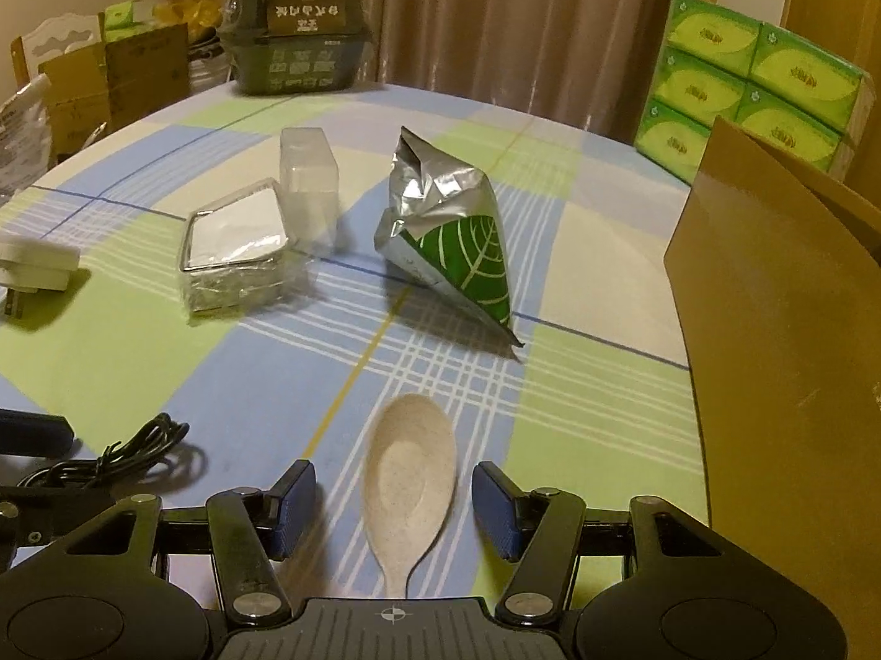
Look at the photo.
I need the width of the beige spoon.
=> 3.1 centimetres.
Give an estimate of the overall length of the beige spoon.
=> 6.5 centimetres.
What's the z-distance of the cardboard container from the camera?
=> 13.5 centimetres.
